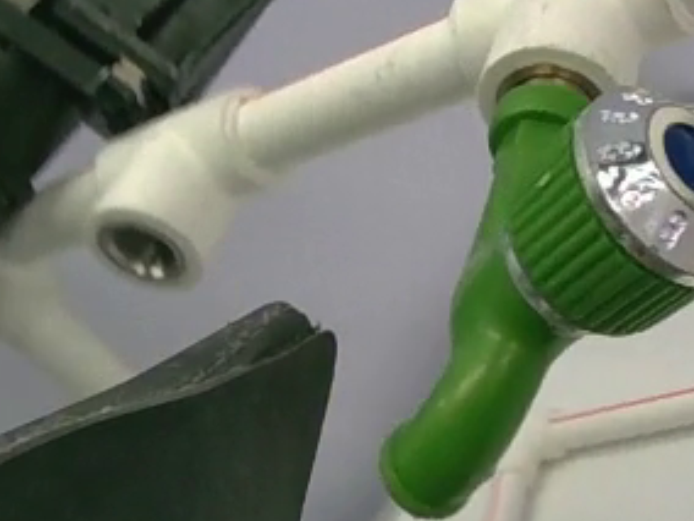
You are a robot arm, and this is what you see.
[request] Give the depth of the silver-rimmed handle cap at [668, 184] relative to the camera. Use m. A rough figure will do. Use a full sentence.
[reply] The distance between the camera and the silver-rimmed handle cap at [668, 184] comes out to 0.16 m.
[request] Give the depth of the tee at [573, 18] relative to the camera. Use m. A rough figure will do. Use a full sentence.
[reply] The distance between the camera and the tee at [573, 18] comes out to 0.24 m.
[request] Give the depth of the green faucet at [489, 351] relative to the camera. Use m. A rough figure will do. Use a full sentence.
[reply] The distance between the camera and the green faucet at [489, 351] comes out to 0.20 m.
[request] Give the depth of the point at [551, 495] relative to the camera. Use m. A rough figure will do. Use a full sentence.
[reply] The distance between the camera and the point at [551, 495] comes out to 0.69 m.
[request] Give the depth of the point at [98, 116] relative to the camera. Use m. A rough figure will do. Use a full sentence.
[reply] The distance between the camera and the point at [98, 116] comes out to 0.39 m.
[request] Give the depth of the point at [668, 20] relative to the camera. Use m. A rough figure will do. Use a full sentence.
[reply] The distance between the camera and the point at [668, 20] comes out to 0.25 m.
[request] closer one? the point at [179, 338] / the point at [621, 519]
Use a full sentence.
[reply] In the comparison between the point at [179, 338] and the point at [621, 519], the closer to the camera is the point at [621, 519].
